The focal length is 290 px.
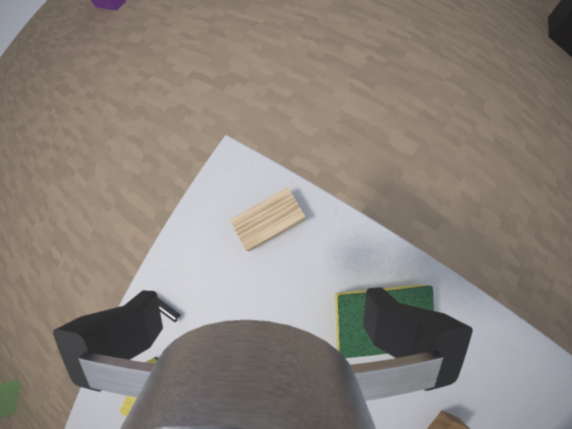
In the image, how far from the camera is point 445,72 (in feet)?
4.436

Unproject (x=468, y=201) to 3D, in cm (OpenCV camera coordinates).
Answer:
(89.1, -6.3, 121.0)

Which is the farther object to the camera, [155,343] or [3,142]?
[3,142]

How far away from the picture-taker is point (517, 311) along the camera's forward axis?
1.080m

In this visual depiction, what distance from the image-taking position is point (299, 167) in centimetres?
130.5

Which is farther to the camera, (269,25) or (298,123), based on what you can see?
(269,25)

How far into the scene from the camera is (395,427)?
28.9 cm

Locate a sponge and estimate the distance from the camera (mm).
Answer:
[353, 316], 289 mm

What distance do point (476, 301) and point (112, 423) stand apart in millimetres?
570

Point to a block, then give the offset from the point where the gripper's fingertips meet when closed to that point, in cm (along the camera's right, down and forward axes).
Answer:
[267, 219], offset (-0.8, -4.4, 19.5)

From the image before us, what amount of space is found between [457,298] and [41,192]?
7.106 feet

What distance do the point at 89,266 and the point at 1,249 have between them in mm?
1060

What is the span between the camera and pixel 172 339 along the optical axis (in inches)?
13.17

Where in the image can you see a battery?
(168, 311)

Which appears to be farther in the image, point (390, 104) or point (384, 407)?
point (390, 104)

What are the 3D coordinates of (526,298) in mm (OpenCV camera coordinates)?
(1253, 439, 1085)

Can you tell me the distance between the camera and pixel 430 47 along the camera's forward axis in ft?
4.568

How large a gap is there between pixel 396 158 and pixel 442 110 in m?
0.427

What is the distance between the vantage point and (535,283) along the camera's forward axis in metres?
1.092

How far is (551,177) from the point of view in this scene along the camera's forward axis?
46.65 inches
